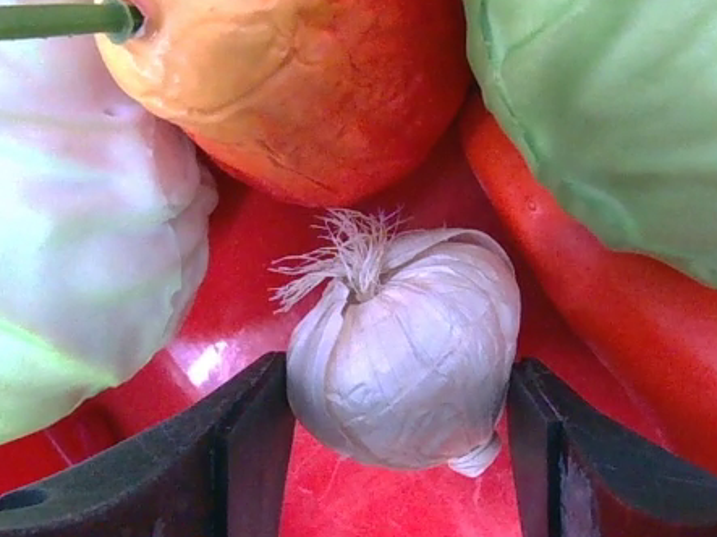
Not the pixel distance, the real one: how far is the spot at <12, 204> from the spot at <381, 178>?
about 6.2 centimetres

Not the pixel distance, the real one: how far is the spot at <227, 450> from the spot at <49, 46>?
about 7.3 centimetres

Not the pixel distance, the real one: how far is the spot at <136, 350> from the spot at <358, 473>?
about 6.8 centimetres

